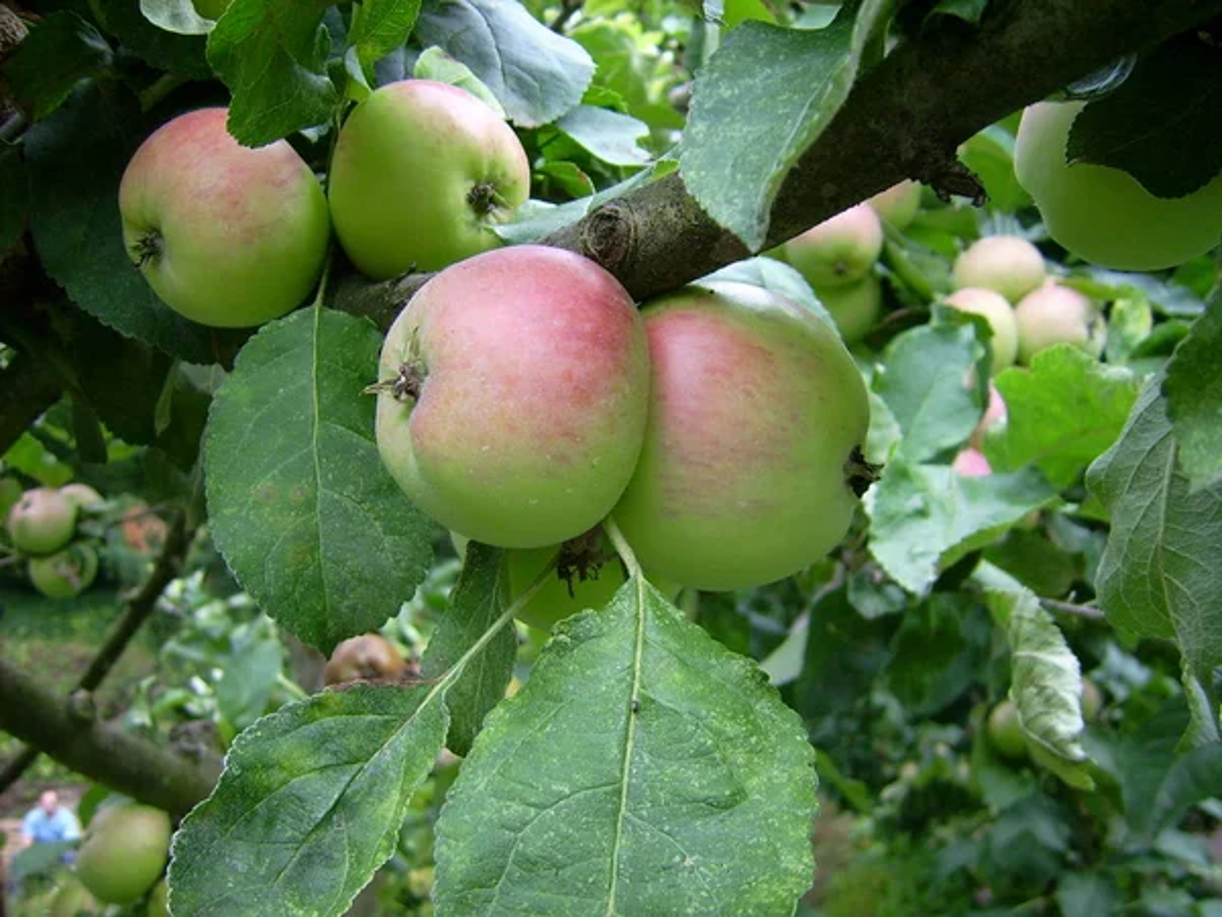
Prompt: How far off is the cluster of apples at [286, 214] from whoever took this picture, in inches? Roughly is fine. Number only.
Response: 18

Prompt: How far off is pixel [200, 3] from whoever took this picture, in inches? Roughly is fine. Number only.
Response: 18

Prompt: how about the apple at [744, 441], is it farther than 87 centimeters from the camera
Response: No

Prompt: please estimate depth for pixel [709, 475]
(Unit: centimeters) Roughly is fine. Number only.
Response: 38

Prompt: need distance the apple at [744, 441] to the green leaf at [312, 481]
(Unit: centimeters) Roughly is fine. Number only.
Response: 11

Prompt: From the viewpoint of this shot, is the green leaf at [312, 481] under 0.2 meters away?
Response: No

